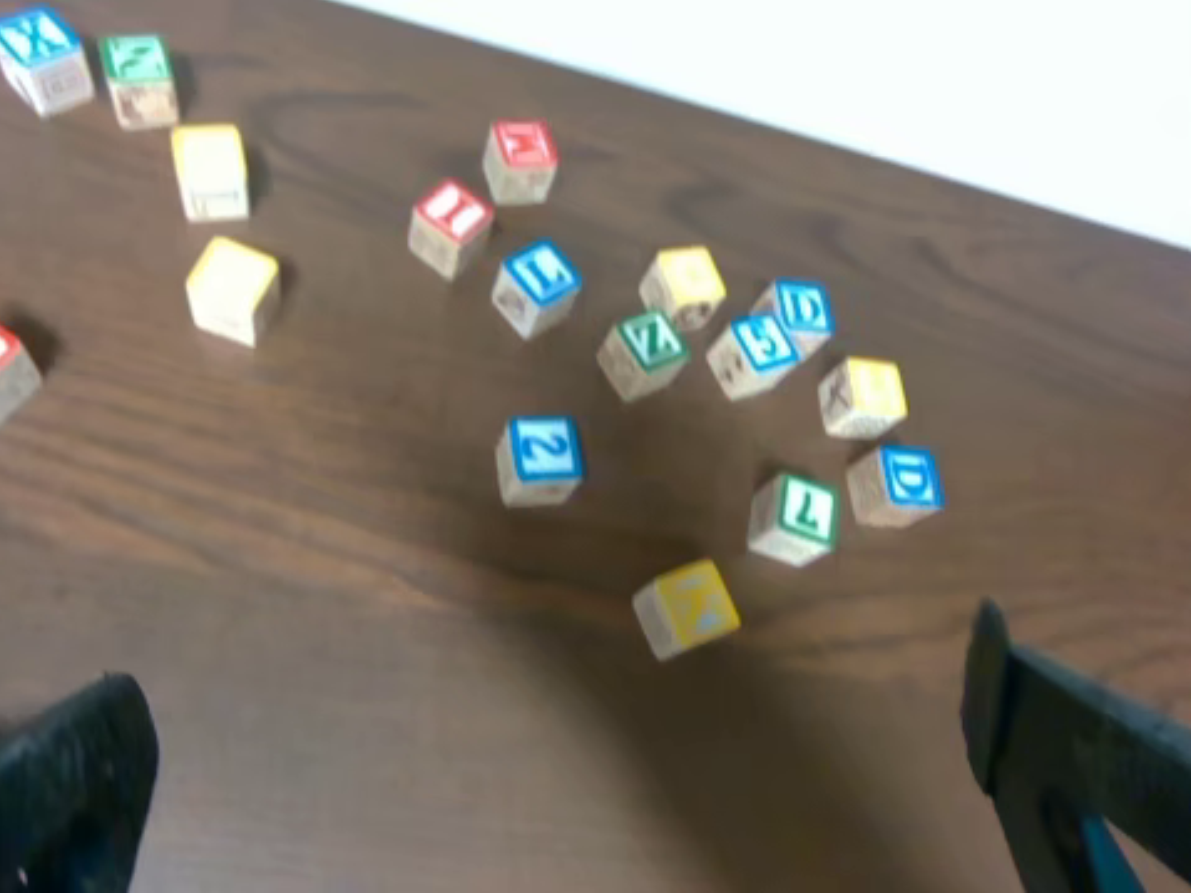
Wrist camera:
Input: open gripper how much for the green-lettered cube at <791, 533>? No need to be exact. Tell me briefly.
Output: For the green-lettered cube at <791, 533>, the width is 4 cm.
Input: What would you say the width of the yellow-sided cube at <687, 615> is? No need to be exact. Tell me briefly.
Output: The yellow-sided cube at <687, 615> has a width of 4 cm.
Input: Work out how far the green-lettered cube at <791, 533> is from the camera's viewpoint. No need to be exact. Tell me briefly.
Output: The estimated depth of the green-lettered cube at <791, 533> from the camera is 37 cm.
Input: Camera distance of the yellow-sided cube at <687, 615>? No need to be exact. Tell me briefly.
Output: The camera is separated from the yellow-sided cube at <687, 615> by 34 cm.
